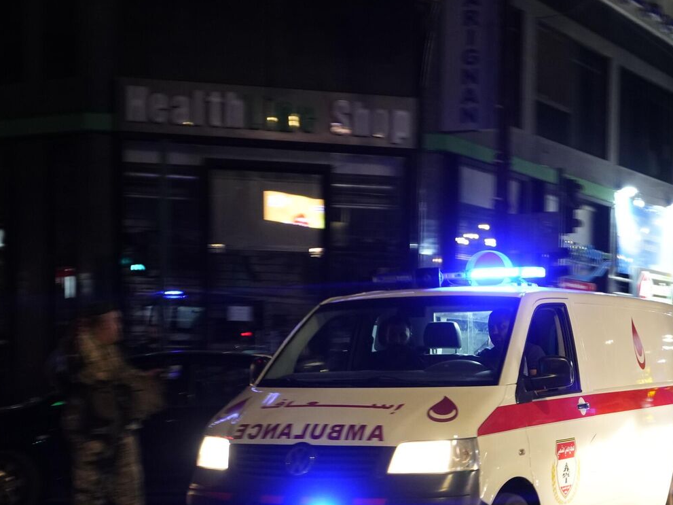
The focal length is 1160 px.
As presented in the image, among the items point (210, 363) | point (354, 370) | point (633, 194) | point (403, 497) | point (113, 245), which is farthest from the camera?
point (633, 194)

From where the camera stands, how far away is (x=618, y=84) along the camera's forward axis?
2261 centimetres

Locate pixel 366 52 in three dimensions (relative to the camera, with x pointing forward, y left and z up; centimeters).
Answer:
(1718, -45, 297)

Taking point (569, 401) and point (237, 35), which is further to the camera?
point (237, 35)

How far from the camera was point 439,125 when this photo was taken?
16971 millimetres

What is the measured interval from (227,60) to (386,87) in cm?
235

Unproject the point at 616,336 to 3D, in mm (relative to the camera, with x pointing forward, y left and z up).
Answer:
(8144, -1995, -601)

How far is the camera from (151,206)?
53.9 ft

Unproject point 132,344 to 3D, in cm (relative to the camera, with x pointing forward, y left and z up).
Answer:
(1625, 283, -127)

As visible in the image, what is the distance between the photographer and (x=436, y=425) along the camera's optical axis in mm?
6419

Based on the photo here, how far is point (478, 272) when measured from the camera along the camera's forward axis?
33.5 feet

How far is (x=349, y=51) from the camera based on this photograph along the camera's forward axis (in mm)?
17130

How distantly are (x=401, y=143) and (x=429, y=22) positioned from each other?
182 cm

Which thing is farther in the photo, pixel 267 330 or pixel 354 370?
pixel 267 330

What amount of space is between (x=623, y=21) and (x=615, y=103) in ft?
6.71

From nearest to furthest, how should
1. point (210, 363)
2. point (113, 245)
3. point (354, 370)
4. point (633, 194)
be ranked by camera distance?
point (354, 370), point (210, 363), point (113, 245), point (633, 194)

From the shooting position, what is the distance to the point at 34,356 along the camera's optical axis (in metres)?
16.3

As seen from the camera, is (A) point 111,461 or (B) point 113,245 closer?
(A) point 111,461

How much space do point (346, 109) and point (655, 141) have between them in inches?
387

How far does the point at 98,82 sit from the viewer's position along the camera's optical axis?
16.2 metres

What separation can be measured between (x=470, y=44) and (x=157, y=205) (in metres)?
5.02

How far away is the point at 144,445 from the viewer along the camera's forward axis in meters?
10.6

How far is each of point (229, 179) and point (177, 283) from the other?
5.50 ft
